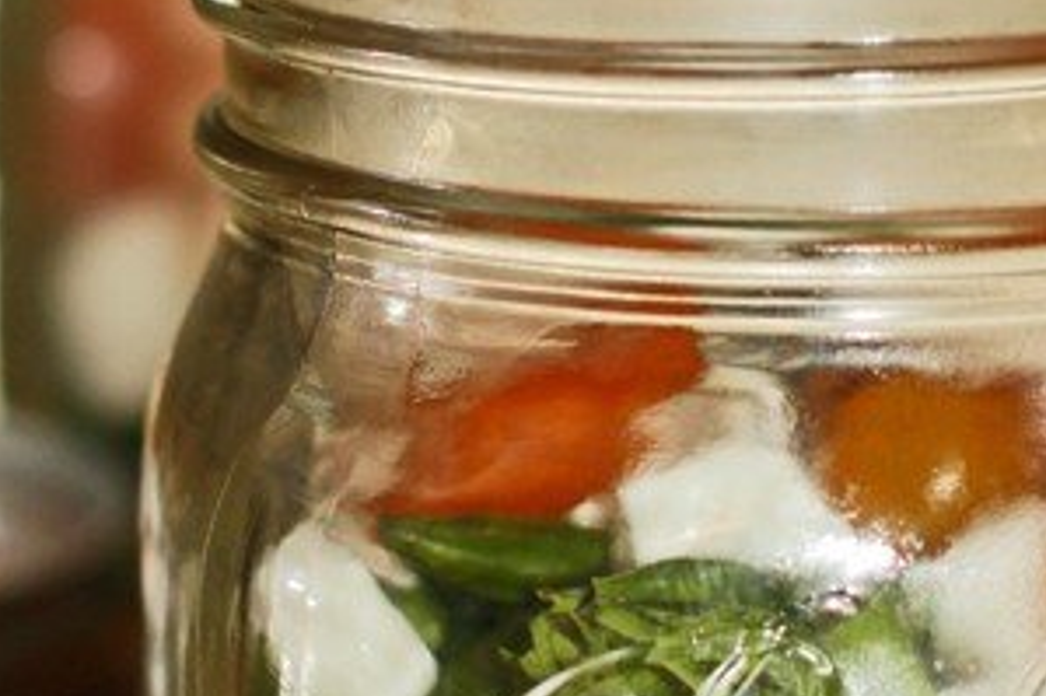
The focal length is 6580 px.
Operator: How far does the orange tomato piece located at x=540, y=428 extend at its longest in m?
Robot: 0.025
